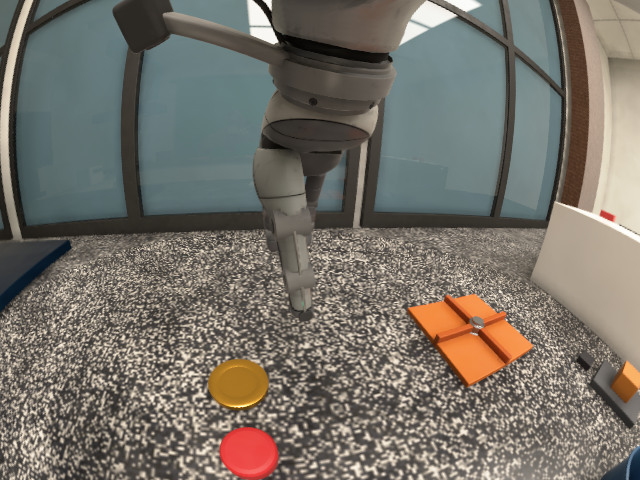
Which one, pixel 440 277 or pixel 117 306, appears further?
pixel 440 277

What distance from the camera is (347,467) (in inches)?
5.92

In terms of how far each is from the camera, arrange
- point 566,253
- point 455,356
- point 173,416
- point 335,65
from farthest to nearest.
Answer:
point 566,253, point 455,356, point 173,416, point 335,65

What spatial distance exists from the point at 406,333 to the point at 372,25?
36.2cm

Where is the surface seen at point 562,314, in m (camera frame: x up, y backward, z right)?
(-0.167, -0.332, 0.544)

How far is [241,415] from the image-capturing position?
0.640ft

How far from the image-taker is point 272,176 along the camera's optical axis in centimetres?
13.8

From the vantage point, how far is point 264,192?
142mm

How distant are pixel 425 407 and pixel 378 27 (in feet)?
1.042

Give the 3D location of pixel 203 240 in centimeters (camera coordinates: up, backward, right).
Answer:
(-0.1, -59.6, -30.9)

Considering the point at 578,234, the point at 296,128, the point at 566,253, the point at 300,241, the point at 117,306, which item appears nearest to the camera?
the point at 296,128

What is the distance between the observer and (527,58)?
0.623 metres

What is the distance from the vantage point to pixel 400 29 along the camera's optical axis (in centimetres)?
6.9

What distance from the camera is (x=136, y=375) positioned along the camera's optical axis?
0.673 ft

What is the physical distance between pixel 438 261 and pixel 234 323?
1.623 ft

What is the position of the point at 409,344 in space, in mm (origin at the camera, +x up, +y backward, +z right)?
(-148, -308, 127)

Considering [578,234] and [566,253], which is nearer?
[578,234]

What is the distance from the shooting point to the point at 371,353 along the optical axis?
0.293 metres

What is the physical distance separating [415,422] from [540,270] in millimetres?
547

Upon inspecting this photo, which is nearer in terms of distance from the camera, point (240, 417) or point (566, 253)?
point (240, 417)

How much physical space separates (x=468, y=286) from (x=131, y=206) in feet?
3.002

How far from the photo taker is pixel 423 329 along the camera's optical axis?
0.328 meters

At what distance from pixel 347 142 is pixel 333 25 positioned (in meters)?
0.075
